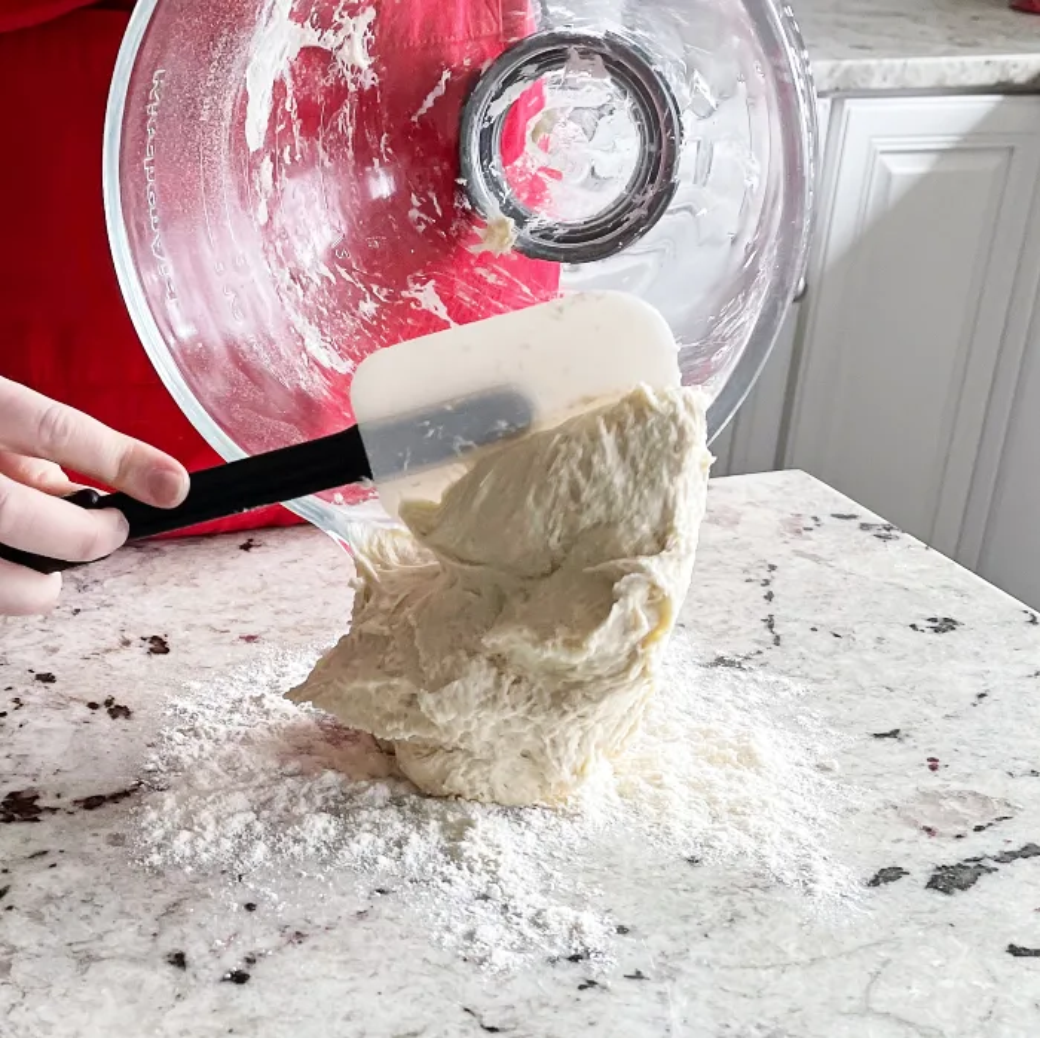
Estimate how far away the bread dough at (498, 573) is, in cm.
64.4
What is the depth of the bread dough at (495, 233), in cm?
73.9
